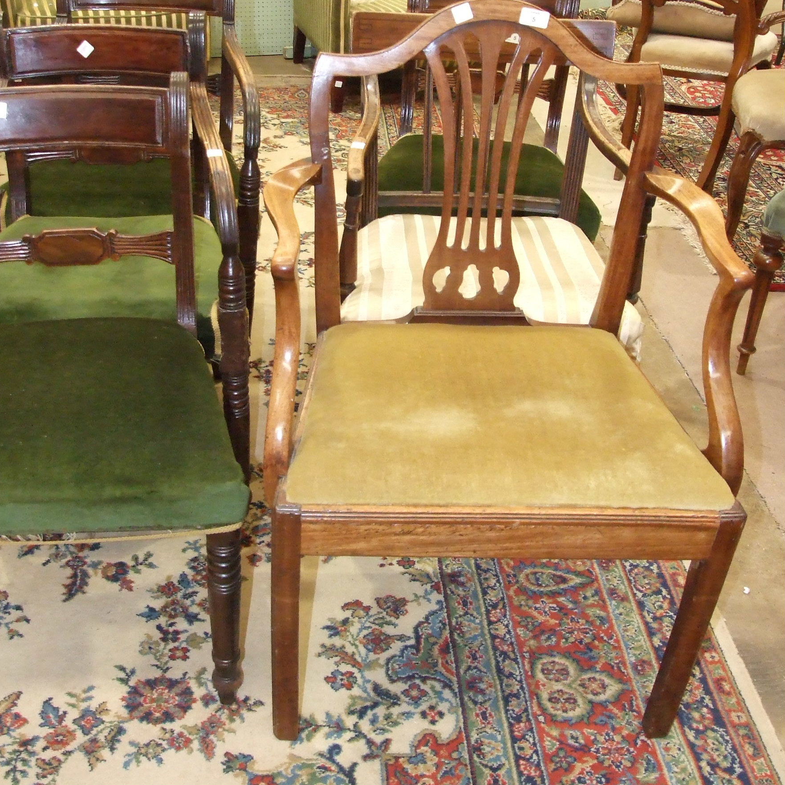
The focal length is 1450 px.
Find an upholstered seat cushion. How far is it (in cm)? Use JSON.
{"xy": [492, 424], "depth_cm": 169.4}
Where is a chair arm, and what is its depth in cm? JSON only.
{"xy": [286, 319], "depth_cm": 168.6}
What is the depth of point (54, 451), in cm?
169.5
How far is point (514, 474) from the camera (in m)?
1.633
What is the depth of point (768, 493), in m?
2.304
